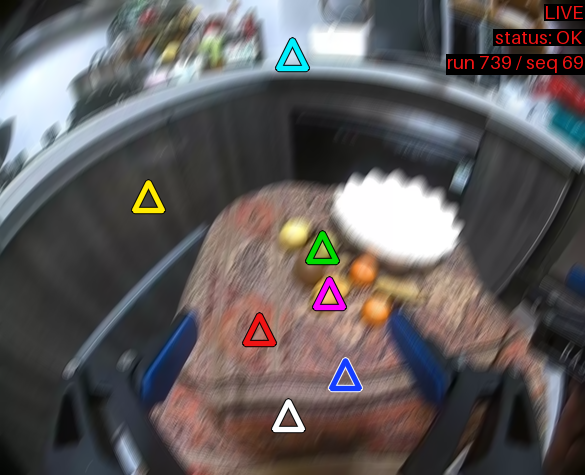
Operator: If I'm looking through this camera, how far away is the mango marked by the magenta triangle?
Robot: 353 millimetres.
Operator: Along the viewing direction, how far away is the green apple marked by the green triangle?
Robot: 424 millimetres.
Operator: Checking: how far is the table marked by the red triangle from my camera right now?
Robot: 345 millimetres.
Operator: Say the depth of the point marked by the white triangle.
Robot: 243 millimetres.
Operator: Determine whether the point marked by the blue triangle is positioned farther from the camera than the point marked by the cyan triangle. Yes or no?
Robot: No.
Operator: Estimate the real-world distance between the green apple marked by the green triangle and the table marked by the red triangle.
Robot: 185 millimetres.
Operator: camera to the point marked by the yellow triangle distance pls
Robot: 438 millimetres.
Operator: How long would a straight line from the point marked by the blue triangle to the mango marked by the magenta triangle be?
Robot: 130 millimetres.
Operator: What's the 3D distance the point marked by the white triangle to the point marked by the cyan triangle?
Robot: 1074 millimetres.
